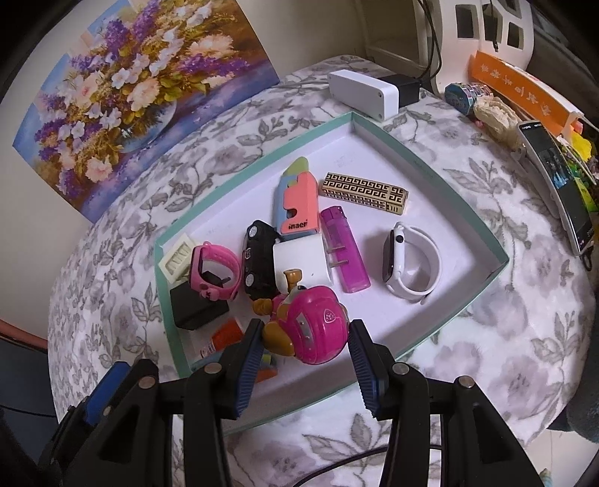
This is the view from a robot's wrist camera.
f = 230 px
Input: Is the 10 mm opening of the gripper too small for the purple lighter?
Output: yes
Input: can you tell me if the purple lighter is down or up from the tray located at (348, 144) in the picture?
Output: down
